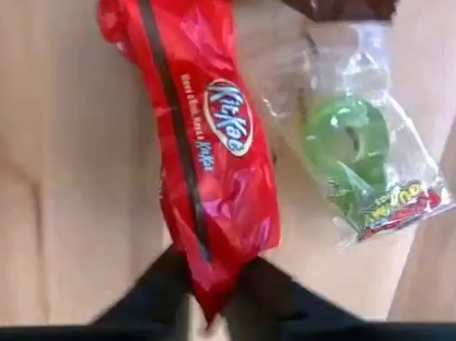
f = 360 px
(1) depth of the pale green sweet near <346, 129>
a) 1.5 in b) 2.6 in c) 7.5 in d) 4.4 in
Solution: d) 4.4 in
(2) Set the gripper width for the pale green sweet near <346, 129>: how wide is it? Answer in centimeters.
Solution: 2.3 cm
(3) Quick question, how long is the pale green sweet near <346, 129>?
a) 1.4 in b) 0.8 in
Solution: a) 1.4 in
